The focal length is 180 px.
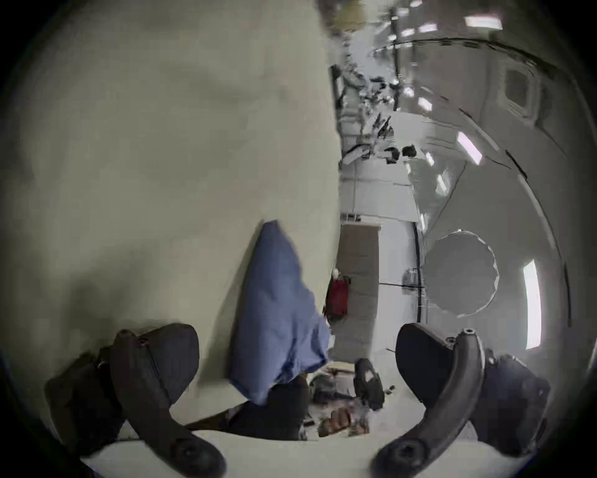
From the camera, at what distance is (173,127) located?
2.68 inches

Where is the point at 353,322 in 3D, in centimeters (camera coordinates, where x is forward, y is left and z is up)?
(105.8, -36.4, -54.9)

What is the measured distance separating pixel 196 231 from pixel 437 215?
372.82 inches

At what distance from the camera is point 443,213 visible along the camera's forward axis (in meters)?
6.249

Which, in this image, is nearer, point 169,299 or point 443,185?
point 169,299

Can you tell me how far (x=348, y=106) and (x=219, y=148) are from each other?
521.1cm

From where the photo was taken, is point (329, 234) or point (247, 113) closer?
point (247, 113)

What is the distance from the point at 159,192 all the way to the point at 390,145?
9.507 ft

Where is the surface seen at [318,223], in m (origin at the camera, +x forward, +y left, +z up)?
(0.513, -0.057, 0.047)

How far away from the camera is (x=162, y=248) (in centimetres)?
7.6

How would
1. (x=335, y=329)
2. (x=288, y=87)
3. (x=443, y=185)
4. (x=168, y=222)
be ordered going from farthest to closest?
(x=443, y=185)
(x=335, y=329)
(x=288, y=87)
(x=168, y=222)

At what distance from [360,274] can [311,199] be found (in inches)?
39.74

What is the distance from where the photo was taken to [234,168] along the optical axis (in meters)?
0.129

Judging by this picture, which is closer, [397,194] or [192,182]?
[192,182]

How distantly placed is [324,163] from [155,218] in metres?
0.547

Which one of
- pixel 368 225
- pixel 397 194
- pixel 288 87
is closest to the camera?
pixel 288 87

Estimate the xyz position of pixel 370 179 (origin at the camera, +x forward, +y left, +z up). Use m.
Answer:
(3.427, -1.524, 1.290)

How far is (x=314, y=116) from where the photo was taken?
36.0 cm

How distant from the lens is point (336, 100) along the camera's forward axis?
3.503 metres

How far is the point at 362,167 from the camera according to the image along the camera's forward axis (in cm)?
368.3

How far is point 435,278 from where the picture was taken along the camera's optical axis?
1.306 meters

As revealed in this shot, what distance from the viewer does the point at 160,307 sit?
75 millimetres

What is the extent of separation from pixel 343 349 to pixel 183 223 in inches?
46.61
